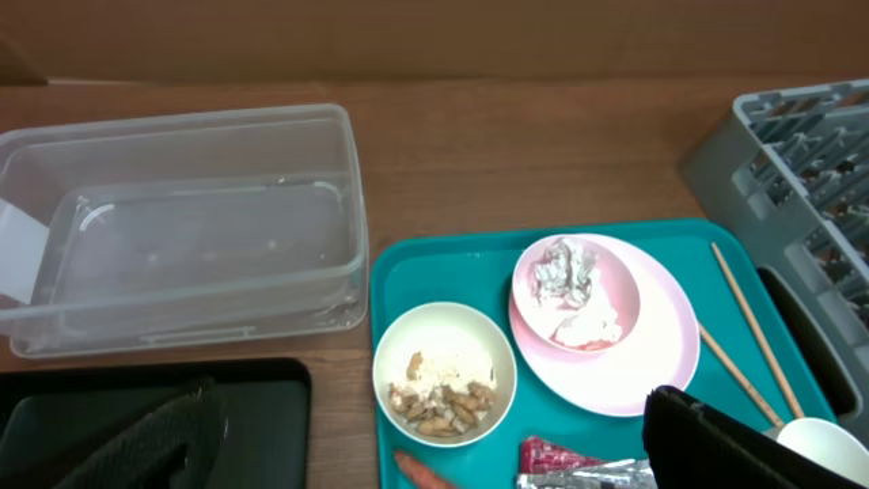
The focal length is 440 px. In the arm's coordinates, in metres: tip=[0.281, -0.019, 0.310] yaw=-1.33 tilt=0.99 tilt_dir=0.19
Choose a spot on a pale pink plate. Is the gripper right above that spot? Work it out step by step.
Pale pink plate: at (604, 382)
Where the gripper would land: (404, 478)
Gap right in the image ≈ 0.183 m
Gap up in the image ≈ 0.081 m
Image right, in the arm's axes = (cos(yaw), sin(yaw)) = (cos(-1.33), sin(-1.33)) = (0.238, -0.971)
Image up, in the arm's axes = (-sin(yaw), cos(yaw)) = (0.971, 0.238)
Move = gap right · image right + gap up · image up = 0.183 · (0.238, -0.971) + 0.081 · (0.971, 0.238) = (0.122, -0.158) m
New position = tip + move = (0.281, -0.019) + (0.122, -0.158) = (0.403, -0.177) m
Length of the move = √(0.122² + (-0.158)²) = 0.200 m
Lined up (within 0.02 m)? 0.200 ≥ 0.02, so no
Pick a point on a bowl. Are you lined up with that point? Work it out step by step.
Bowl: at (441, 325)
Where the gripper would land: (404, 478)
Gap right in the image ≈ 0.029 m
Gap up in the image ≈ 0.125 m
Image right, in the arm's axes = (cos(yaw), sin(yaw)) = (cos(-1.33), sin(-1.33)) = (0.238, -0.971)
Image up, in the arm's axes = (-sin(yaw), cos(yaw)) = (0.971, 0.238)
Move = gap right · image right + gap up · image up = 0.029 · (0.238, -0.971) + 0.125 · (0.971, 0.238) = (0.128, 0.002) m
New position = tip + move = (0.281, -0.019) + (0.128, 0.002) = (0.409, -0.017) m
Length of the move = √(0.128² + 0.002²) = 0.128 m
Lined up (within 0.02 m)? 0.128 ≥ 0.02, so no
